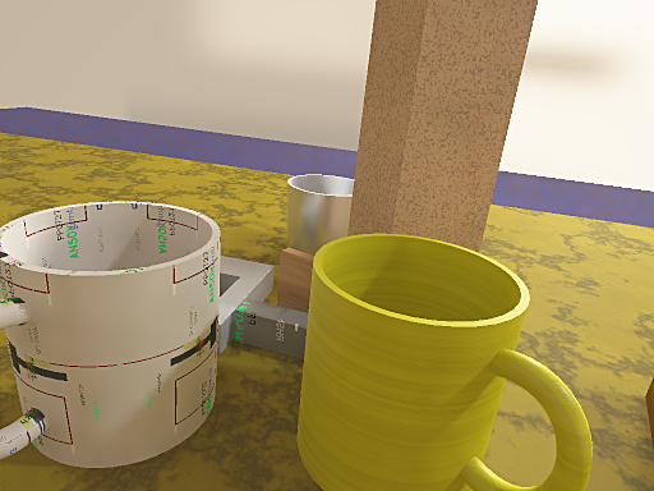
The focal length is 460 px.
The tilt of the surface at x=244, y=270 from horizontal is 1 deg.
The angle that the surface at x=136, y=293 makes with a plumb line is 0 deg.
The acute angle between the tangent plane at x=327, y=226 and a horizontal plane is 86 deg.
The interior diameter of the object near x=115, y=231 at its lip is 8 cm.
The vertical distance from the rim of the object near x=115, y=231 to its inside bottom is 8 cm.
